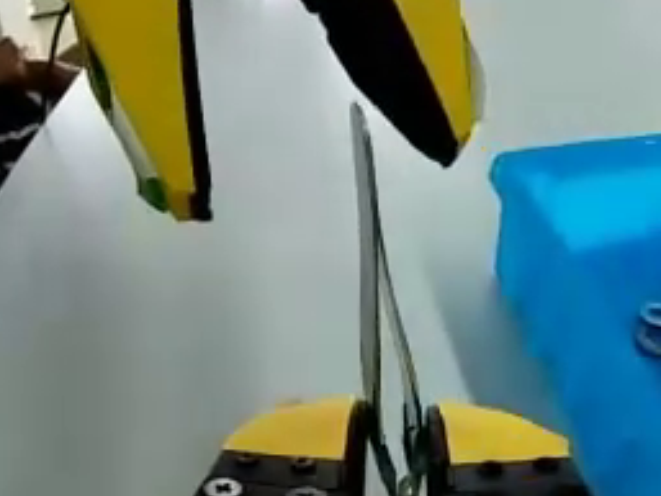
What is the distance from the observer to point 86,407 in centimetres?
18.0

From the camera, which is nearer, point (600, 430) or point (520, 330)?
point (600, 430)

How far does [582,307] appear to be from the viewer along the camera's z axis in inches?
5.61

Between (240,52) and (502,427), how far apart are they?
0.415 metres

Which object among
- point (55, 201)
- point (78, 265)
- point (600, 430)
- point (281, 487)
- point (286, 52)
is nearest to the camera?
point (281, 487)

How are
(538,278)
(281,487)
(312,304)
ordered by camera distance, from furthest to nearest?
(312,304), (538,278), (281,487)

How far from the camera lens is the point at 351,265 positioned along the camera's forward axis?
9.12 inches

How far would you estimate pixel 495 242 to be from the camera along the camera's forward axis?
23.5 centimetres

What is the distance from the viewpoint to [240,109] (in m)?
0.355

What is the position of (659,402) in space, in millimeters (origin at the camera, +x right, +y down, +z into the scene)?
(77, 41, 110)

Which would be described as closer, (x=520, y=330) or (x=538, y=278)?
(x=538, y=278)

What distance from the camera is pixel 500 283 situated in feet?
0.703

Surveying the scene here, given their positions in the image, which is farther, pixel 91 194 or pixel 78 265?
pixel 91 194

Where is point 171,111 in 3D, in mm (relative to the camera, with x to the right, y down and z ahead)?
(-25, -20, 80)

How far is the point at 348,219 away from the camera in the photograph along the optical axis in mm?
257

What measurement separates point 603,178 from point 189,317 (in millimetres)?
176

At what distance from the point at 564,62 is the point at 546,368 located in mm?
310

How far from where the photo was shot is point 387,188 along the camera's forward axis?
0.273 m

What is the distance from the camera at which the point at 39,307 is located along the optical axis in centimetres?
21.9

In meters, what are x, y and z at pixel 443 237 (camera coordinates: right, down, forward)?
(0.051, -0.004, 0.241)

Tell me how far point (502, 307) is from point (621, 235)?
0.220 ft

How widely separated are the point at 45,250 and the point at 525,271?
0.224m

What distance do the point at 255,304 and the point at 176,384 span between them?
48 millimetres
